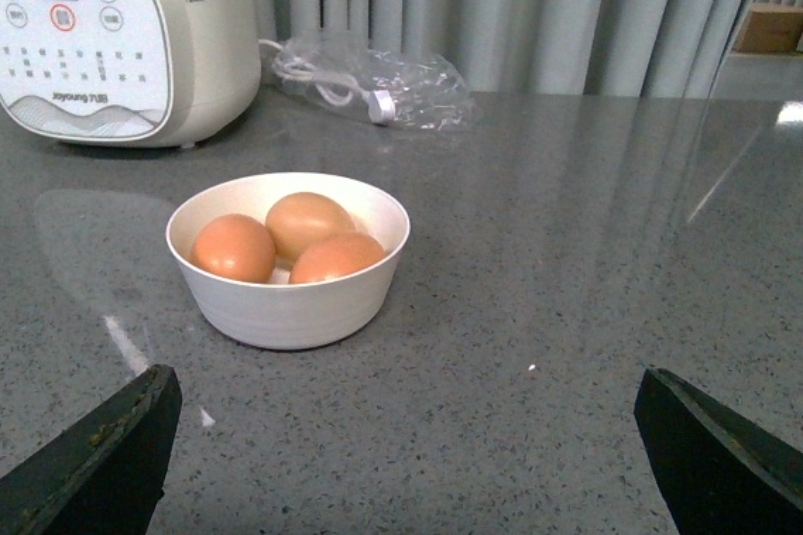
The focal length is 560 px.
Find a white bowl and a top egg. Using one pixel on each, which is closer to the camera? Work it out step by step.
White bowl: at (274, 314), depth: about 24.2 cm
Top egg: at (302, 218), depth: about 29.5 cm
Compare the depths: 24.2 < 29.5
Closer: white bowl
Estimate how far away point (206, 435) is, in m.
0.223
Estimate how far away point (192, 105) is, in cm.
45.2
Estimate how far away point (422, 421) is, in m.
0.231
